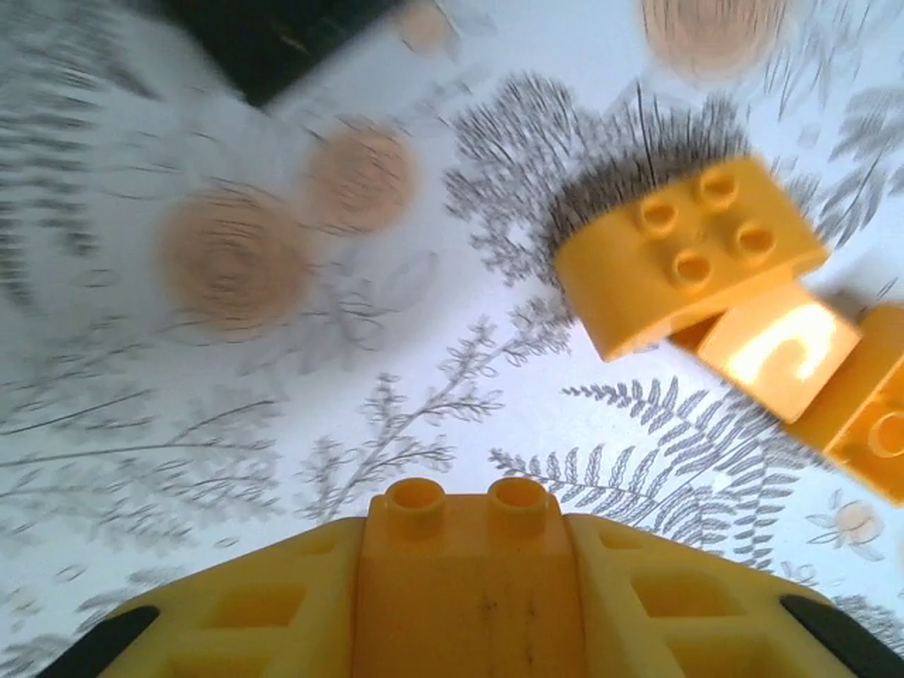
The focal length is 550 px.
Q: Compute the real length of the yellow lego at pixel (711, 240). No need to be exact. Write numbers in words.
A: fifty-nine millimetres
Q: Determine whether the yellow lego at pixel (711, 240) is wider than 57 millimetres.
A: no
